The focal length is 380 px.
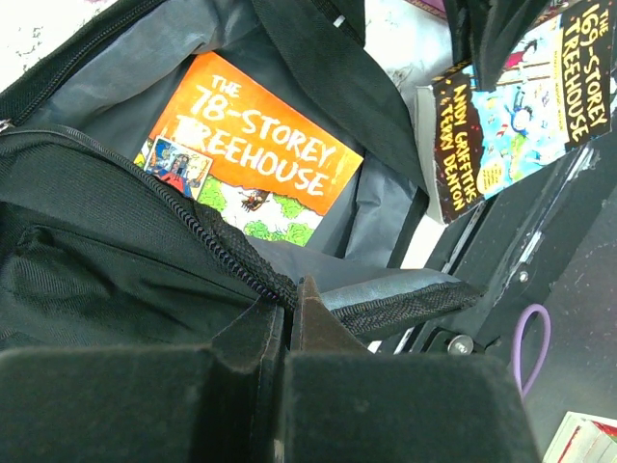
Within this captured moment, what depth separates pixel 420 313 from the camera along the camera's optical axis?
160 mm

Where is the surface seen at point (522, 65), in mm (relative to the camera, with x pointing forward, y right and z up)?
(288, 163, 132)

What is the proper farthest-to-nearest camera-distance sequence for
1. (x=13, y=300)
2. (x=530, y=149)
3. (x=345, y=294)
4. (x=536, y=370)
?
(x=536, y=370)
(x=530, y=149)
(x=13, y=300)
(x=345, y=294)

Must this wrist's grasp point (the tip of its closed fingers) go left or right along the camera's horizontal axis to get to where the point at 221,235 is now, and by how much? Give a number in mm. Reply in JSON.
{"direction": "left", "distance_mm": 25}

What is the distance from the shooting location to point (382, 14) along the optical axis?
0.982 ft

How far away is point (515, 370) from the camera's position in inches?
16.63

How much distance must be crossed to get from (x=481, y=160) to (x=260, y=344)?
0.30 meters

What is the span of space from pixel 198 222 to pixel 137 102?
14.3cm

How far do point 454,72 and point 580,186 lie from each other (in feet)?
0.75

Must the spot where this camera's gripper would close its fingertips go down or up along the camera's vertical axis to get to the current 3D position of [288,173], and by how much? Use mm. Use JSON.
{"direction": "up", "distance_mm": 64}

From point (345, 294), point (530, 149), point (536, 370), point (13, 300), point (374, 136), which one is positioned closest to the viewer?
point (345, 294)

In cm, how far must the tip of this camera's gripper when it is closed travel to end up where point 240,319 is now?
5.3

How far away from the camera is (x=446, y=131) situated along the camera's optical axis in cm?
28.5

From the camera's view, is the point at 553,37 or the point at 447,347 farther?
the point at 447,347

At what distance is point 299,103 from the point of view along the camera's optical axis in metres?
0.26

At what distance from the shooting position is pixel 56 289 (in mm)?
226

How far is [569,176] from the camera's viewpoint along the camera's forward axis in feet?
1.25

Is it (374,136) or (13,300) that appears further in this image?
(374,136)

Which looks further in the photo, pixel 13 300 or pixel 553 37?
pixel 553 37

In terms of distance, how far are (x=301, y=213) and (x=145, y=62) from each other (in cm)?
13.7

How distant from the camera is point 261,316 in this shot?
0.328 feet

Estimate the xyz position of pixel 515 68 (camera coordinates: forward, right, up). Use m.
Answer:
(0.287, 0.157, 0.129)

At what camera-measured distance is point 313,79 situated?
0.26 meters

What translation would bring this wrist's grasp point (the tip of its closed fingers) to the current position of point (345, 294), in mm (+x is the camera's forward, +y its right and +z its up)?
(12, 21, -6)

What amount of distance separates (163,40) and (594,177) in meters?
0.42

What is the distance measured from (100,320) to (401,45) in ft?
0.99

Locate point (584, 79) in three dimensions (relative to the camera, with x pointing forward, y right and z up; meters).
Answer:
(0.327, 0.240, 0.137)
